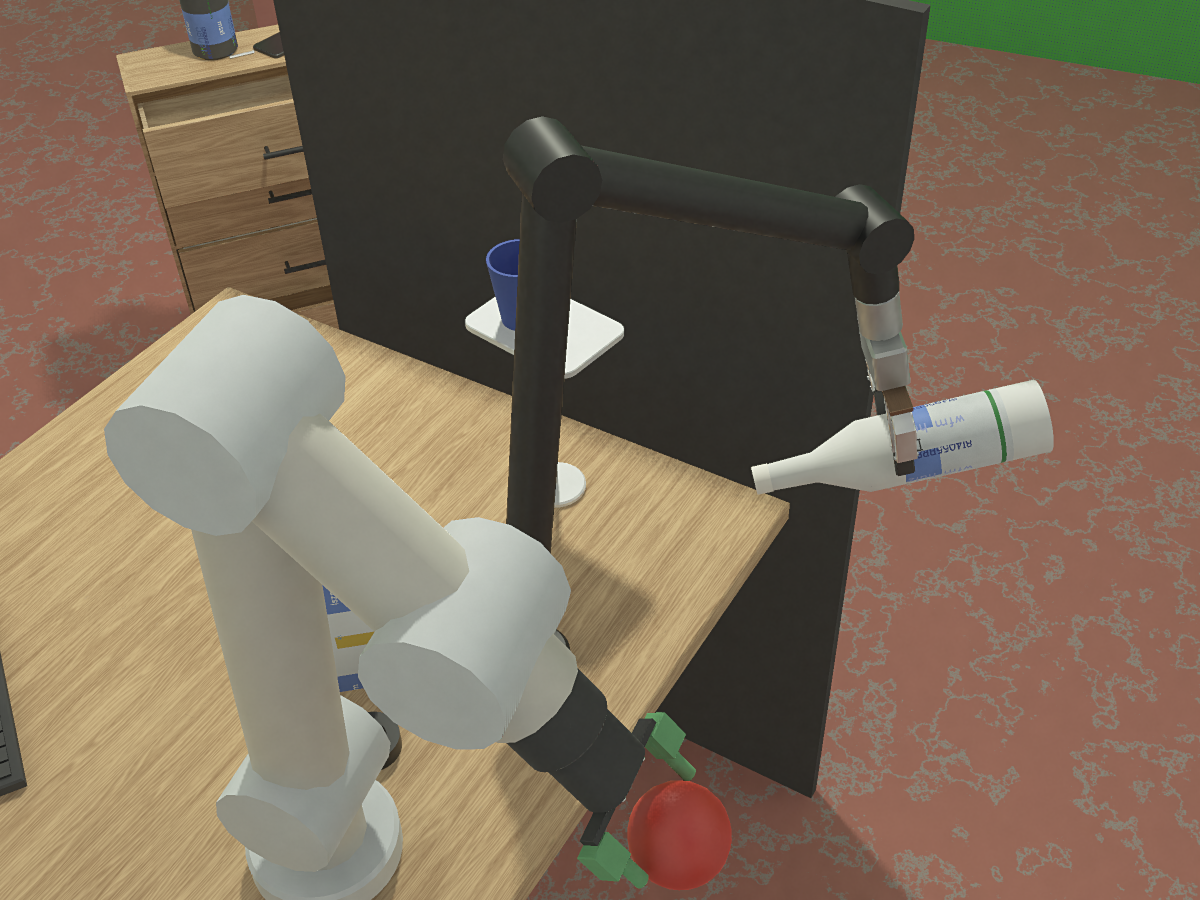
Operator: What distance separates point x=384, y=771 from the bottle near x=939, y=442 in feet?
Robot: Somewhere around 2.1 ft.
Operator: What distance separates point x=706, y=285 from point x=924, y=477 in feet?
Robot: Somewhere around 1.5 ft.
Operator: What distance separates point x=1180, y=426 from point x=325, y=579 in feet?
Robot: Somewhere around 8.3 ft.
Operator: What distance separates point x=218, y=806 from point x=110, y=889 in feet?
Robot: Somewhere around 0.6 ft.
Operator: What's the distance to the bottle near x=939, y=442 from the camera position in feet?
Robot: 4.5 ft.
